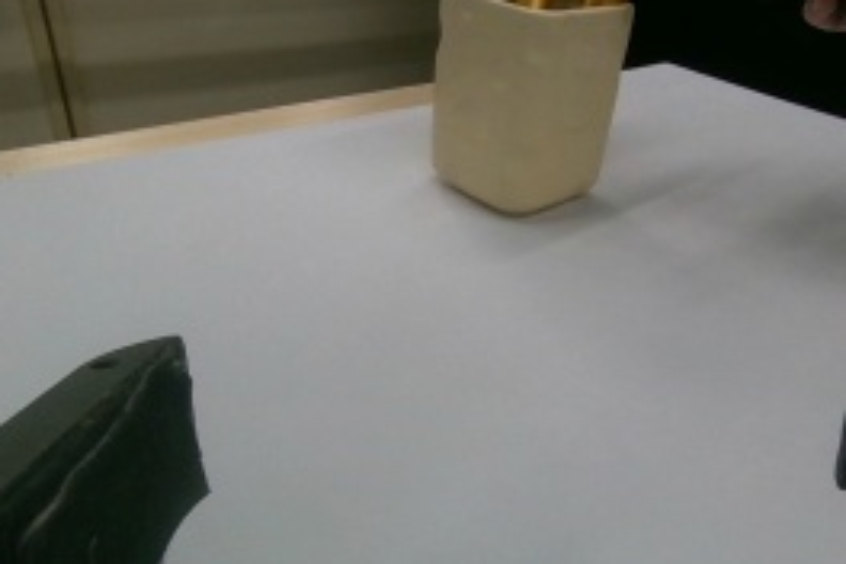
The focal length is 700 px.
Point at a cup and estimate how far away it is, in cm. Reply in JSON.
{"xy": [527, 62], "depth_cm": 33.2}
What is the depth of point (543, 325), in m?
0.301
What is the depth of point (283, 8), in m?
1.563
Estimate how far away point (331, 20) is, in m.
1.656
